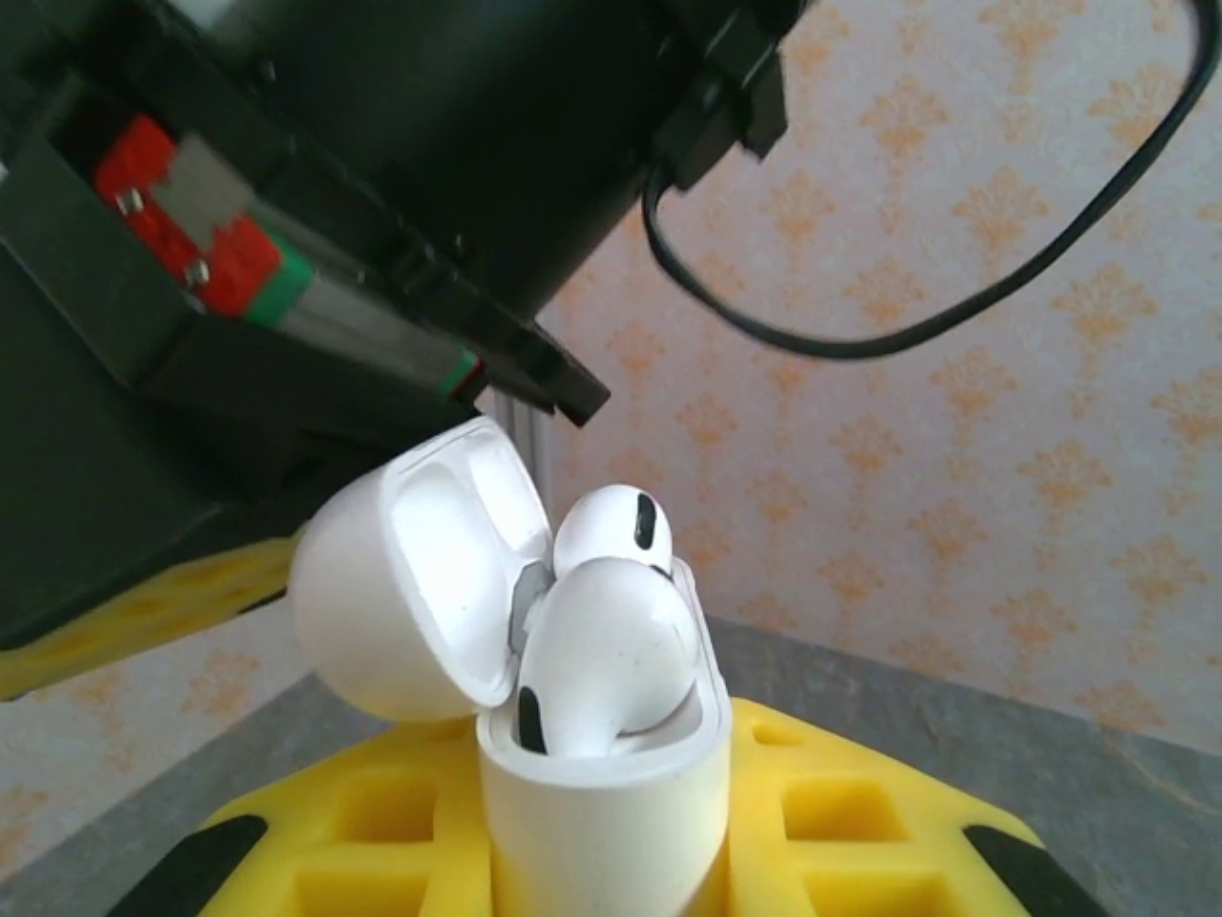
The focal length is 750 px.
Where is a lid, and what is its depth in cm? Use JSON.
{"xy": [413, 562], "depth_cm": 5.5}
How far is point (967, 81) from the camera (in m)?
0.500
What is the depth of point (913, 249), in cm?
55.0
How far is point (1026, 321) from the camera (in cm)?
52.9
